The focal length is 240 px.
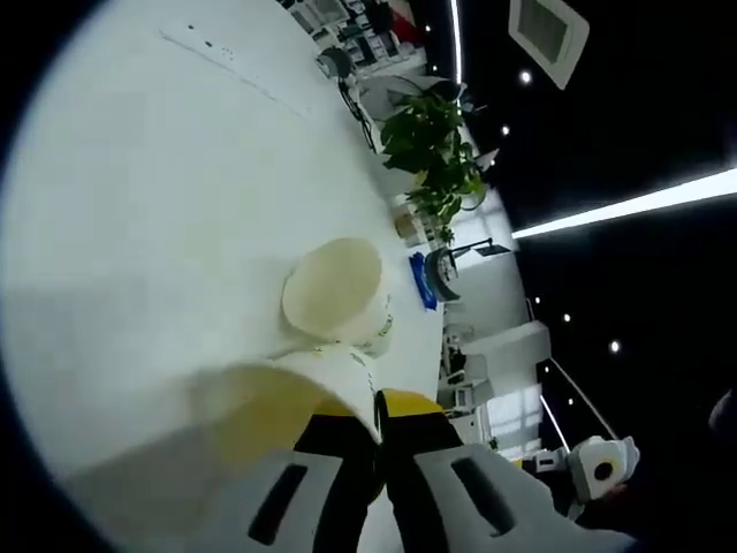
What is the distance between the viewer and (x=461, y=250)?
9.583ft

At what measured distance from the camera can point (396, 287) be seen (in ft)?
1.57

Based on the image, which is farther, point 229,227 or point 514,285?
point 514,285

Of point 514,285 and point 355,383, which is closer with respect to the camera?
point 355,383

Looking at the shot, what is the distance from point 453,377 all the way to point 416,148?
9.578 ft

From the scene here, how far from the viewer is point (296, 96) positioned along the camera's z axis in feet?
0.94

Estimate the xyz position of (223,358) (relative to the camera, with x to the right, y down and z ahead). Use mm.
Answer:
(-79, 43, 105)

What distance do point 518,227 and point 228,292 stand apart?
5.77 m

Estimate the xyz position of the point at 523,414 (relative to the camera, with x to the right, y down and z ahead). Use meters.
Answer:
(3.474, 3.225, 4.240)

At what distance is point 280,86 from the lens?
9.56 inches

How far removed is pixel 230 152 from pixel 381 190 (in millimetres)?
557

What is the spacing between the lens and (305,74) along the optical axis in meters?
0.36

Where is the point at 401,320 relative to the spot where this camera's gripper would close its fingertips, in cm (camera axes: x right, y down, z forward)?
(5.1, 3.1, 31.4)

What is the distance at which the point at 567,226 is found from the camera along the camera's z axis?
2379 mm

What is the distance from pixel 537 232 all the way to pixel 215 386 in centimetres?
457.7

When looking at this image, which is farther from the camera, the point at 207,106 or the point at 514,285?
the point at 514,285

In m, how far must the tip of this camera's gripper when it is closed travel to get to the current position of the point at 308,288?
0.07

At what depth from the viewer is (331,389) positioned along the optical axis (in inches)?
2.96

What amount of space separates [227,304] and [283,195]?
12.2 cm

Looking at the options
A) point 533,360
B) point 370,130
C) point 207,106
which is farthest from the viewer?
point 533,360

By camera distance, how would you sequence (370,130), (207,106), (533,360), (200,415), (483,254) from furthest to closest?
1. (533,360)
2. (483,254)
3. (370,130)
4. (207,106)
5. (200,415)

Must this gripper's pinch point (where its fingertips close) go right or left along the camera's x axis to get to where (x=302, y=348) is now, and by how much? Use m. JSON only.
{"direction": "left", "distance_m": 0.050}

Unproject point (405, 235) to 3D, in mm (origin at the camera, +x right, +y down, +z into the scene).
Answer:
(89, -115, 686)

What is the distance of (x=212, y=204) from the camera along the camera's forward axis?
12.3cm

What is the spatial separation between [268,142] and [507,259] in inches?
217.46

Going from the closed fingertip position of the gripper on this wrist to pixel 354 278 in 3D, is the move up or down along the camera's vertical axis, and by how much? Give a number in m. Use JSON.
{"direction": "up", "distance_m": 0.049}

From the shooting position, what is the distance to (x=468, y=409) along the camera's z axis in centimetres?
256.5
